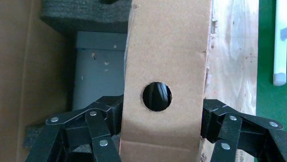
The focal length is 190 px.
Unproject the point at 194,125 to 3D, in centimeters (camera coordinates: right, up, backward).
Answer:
(3.1, -2.8, -11.8)

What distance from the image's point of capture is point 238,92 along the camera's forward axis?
0.440m

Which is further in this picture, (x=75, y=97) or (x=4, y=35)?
(x=75, y=97)

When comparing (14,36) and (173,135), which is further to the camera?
(14,36)

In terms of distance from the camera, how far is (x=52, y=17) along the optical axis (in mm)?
391

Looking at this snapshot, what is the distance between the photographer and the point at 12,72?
1.087 ft

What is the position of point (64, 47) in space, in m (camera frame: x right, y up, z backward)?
(-0.204, 0.086, -0.493)

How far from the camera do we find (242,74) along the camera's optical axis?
17.33 inches

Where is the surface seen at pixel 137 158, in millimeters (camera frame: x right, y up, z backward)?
(-4, -50, -121)

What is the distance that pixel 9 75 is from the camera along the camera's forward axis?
0.324 meters

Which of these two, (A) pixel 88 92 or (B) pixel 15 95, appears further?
(A) pixel 88 92

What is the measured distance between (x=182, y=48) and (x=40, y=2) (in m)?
0.378

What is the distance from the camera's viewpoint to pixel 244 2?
441mm

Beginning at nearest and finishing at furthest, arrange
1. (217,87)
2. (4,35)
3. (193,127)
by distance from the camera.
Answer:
(193,127) → (4,35) → (217,87)

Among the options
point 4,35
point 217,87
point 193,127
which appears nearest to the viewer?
point 193,127

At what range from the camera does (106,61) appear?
1.541 feet

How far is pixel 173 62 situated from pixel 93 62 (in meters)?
0.380

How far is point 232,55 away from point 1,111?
0.472m

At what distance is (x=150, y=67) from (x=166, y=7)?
39 millimetres

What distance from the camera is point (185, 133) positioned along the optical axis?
0.118m

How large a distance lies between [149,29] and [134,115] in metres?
0.056

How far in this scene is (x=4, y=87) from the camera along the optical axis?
315 millimetres

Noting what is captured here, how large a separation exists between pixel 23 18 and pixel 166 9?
32.8 centimetres
